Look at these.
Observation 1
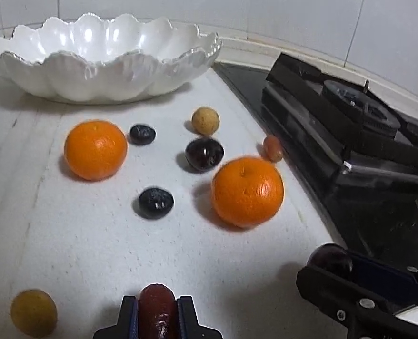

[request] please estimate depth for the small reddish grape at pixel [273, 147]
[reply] approx. 0.262 metres
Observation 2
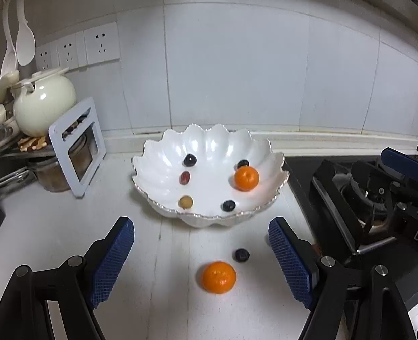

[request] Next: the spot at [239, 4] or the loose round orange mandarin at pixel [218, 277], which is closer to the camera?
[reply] the loose round orange mandarin at pixel [218, 277]
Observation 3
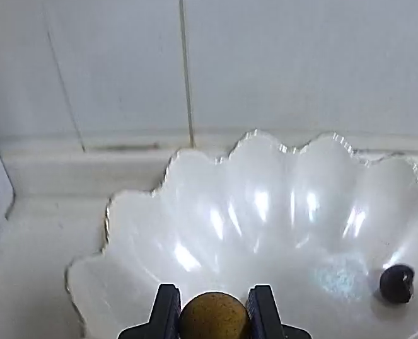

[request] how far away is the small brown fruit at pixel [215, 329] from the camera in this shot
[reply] approx. 0.102 metres
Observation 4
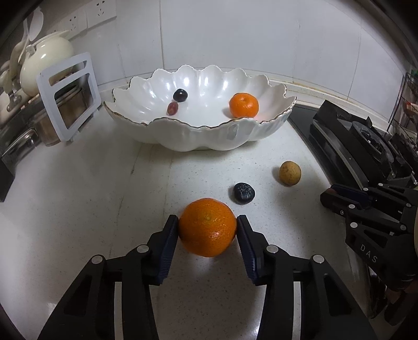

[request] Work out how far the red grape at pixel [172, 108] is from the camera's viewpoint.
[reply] approx. 0.250 metres
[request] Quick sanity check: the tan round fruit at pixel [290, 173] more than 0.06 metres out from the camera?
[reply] yes
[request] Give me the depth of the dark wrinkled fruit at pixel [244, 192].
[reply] approx. 0.148 metres
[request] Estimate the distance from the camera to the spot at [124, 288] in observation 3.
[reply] approx. 0.230 metres
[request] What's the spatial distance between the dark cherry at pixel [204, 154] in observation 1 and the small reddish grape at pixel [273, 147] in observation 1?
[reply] approx. 0.077 metres
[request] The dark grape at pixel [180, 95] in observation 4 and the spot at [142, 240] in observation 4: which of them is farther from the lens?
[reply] the dark grape at pixel [180, 95] in observation 4
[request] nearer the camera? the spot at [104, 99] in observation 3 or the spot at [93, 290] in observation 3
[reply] the spot at [93, 290] in observation 3
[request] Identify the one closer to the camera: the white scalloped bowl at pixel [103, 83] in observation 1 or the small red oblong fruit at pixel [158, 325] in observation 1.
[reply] the small red oblong fruit
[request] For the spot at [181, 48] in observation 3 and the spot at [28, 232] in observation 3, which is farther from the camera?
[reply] the spot at [28, 232] in observation 3
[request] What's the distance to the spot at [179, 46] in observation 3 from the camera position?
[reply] approx. 0.290 metres
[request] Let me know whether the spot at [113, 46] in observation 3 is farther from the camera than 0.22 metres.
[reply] yes
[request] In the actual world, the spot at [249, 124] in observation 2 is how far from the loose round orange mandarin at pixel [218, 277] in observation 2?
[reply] approx. 0.387 metres
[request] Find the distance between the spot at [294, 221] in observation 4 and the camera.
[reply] approx. 0.140 metres
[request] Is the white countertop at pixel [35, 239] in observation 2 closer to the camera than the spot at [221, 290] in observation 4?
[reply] no
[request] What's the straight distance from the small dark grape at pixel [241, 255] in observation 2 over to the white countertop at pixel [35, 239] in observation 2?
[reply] approx. 0.382 metres
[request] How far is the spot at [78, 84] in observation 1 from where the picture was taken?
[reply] approx. 0.237 metres
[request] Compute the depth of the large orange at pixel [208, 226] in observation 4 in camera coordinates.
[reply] approx. 0.102 metres
